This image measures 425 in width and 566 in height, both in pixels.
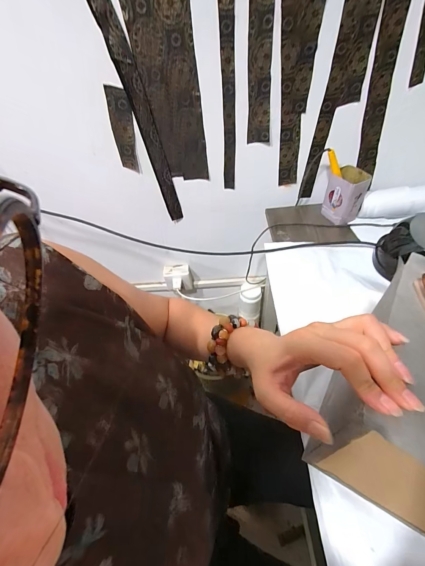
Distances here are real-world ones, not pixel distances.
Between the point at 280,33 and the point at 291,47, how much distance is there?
0.103ft

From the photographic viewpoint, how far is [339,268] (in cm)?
63.2

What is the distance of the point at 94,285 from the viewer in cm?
27.6

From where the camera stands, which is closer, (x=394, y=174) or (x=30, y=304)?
(x=30, y=304)

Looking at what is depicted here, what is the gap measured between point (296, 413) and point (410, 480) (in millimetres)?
269

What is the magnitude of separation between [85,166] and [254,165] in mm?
424

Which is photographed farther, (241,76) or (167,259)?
(167,259)

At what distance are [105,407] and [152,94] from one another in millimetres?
583

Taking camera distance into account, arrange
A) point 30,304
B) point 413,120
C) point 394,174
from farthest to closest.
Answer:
1. point 394,174
2. point 413,120
3. point 30,304

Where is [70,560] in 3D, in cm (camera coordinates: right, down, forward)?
(-7.9, 15.5, 15.8)

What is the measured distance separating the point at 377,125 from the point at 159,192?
1.732 feet

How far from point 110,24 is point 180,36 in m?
0.12

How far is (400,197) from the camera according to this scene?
2.190 ft

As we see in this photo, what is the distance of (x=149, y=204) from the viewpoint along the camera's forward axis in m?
0.77

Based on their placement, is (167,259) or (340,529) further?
(167,259)

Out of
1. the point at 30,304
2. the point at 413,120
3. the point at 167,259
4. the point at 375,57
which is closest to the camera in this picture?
the point at 30,304

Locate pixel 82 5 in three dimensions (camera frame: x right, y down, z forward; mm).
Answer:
(-217, -461, 468)

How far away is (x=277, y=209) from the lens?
2.512 ft

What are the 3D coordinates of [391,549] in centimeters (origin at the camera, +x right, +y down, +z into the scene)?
(21.7, 32.5, 34.2)

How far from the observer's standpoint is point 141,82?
0.54 m

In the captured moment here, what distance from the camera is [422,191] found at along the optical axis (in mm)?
659

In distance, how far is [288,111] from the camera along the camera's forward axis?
0.59 meters

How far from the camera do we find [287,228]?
2.348 feet
